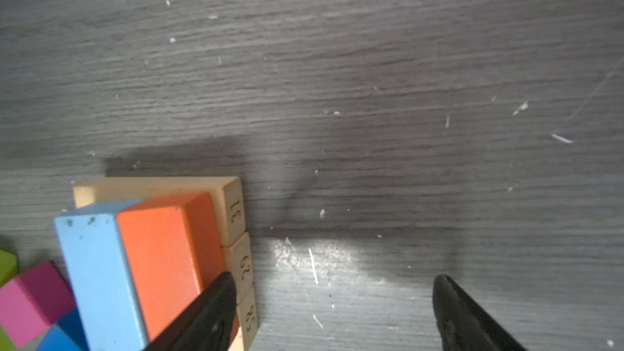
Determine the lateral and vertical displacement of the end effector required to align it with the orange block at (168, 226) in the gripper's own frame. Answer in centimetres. 6.1cm left / 2.0cm up
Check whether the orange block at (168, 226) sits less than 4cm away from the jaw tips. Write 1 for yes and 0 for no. 0
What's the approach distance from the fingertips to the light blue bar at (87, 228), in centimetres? about 1.3cm
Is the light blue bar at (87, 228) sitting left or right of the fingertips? left
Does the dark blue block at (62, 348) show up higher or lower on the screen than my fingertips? lower
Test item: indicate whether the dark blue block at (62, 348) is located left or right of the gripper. left
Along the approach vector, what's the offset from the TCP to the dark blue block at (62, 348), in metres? about 0.011m
